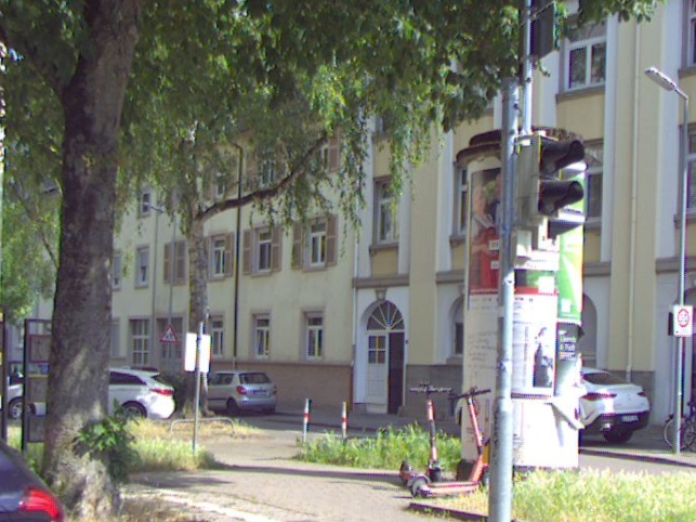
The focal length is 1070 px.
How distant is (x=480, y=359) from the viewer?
13.1 m

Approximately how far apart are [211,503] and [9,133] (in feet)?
16.5

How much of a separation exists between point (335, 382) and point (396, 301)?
4.11m

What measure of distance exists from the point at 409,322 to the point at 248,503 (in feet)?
76.7

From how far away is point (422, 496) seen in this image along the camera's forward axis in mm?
11365

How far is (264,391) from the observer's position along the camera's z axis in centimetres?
3541

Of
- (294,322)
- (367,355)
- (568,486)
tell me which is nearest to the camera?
(568,486)

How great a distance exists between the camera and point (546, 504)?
10.5 metres

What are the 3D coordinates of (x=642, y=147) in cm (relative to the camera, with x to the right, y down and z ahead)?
(725, -264, 2795)

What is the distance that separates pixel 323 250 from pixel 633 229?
1285 centimetres

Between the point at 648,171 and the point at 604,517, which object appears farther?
the point at 648,171

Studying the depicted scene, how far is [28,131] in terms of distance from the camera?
12.5m

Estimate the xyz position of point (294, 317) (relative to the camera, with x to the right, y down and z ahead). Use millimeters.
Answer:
(-1950, 2006, 38497)

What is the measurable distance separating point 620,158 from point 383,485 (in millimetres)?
17785

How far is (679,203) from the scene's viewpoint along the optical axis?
27281mm

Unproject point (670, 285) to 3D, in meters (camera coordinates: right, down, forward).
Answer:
(7.81, 0.64, 27.22)

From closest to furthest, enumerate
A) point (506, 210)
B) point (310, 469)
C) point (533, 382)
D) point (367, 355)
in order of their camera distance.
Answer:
point (506, 210), point (533, 382), point (310, 469), point (367, 355)

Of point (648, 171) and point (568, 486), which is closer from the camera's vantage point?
point (568, 486)

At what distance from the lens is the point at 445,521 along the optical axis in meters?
9.98

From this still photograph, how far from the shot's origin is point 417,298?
33151 millimetres

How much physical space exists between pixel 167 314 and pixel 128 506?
38010mm

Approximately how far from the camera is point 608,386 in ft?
77.5

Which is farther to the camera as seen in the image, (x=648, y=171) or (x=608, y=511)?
(x=648, y=171)
